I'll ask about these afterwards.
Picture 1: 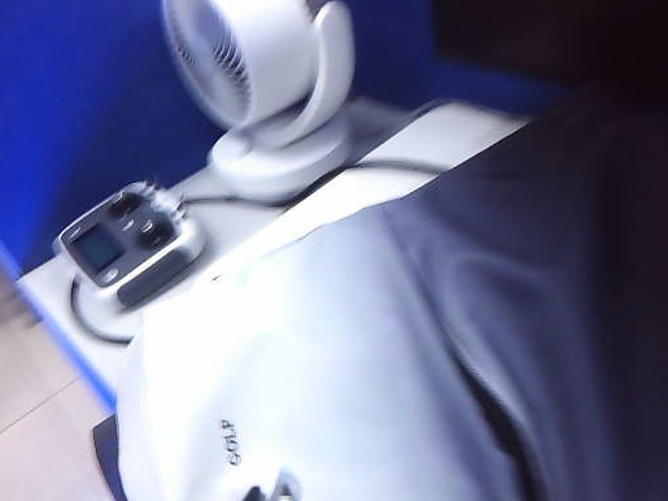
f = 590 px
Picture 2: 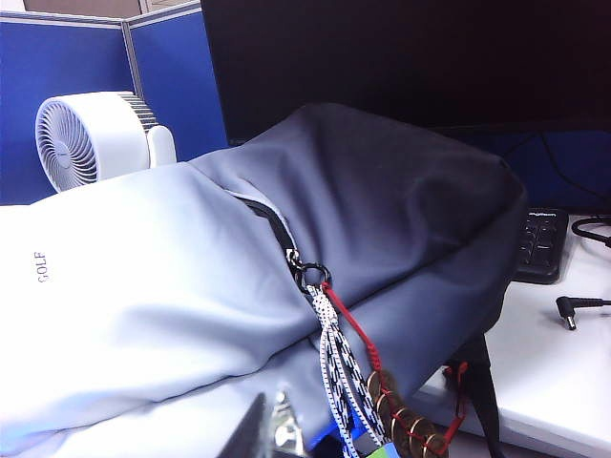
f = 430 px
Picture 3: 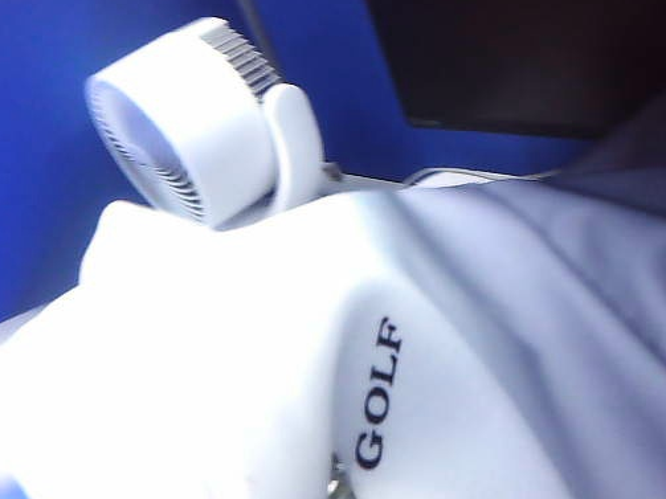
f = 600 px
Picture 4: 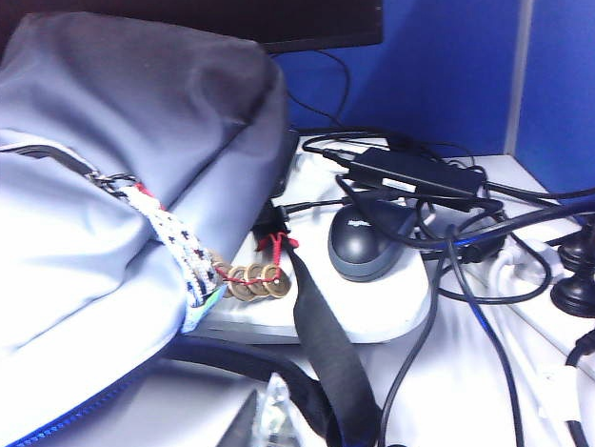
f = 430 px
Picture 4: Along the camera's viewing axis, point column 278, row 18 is 19.7 in out.
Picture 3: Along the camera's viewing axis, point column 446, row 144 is 29.4 in out.
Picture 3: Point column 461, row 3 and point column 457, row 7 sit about 0.2 in from each other.
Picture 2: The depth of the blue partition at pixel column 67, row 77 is 35.6 in.
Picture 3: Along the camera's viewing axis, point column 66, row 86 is 28.1 in out.
